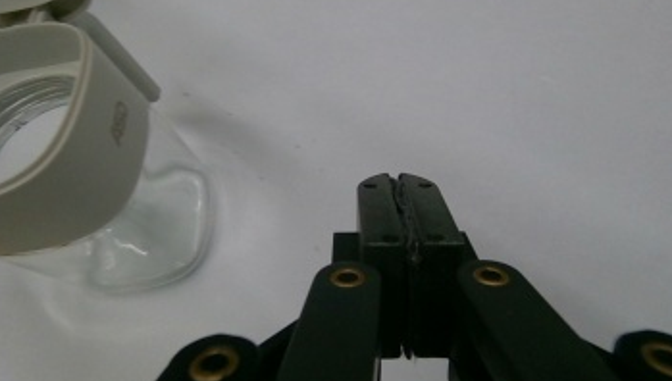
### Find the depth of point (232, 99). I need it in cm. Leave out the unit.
26.5

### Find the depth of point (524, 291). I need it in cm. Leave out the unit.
6.6

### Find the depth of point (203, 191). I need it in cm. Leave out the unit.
23.7

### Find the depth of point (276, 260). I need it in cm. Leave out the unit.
21.3

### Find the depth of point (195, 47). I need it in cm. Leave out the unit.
29.1

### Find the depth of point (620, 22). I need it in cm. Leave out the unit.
24.7

